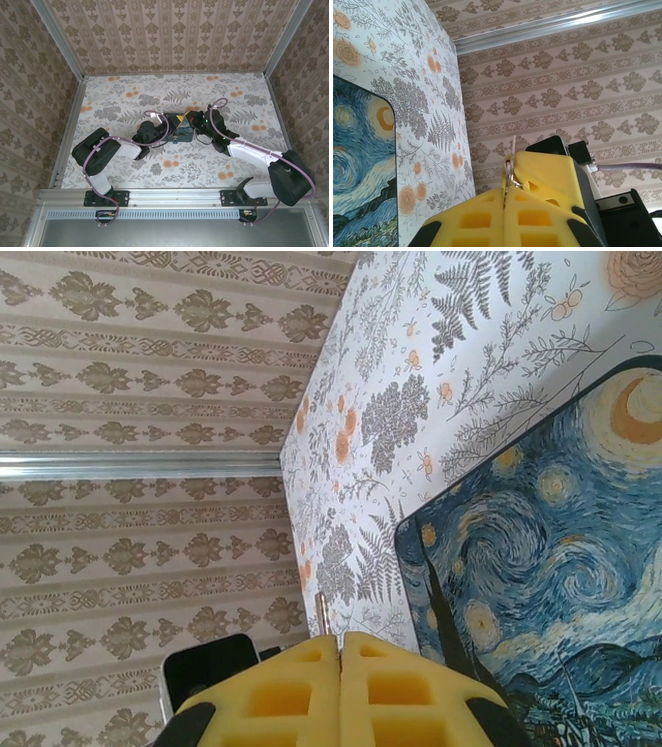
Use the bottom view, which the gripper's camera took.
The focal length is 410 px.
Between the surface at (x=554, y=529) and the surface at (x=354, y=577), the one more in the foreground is the surface at (x=554, y=529).
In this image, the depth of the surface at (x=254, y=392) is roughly 69.2 centimeters.
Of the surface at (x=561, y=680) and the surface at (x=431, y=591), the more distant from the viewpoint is the surface at (x=431, y=591).
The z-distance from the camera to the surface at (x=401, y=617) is 39.8 centimeters.
